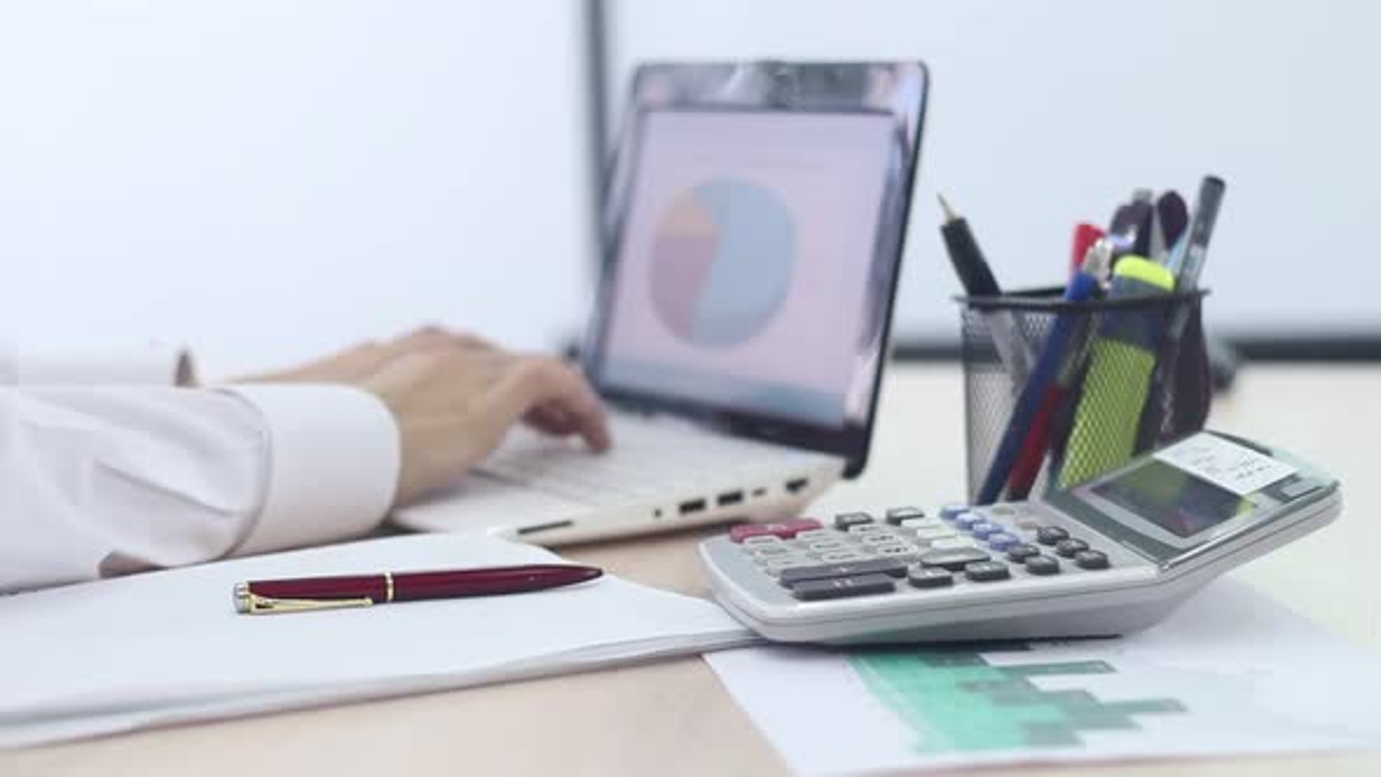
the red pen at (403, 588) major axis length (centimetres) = 14.3
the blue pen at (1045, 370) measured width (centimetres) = 1.0
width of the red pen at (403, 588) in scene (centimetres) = 0.9
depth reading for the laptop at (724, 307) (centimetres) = 131.9
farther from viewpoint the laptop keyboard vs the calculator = laptop keyboard
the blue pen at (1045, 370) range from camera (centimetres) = 110.4
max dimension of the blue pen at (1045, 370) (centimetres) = 12.4
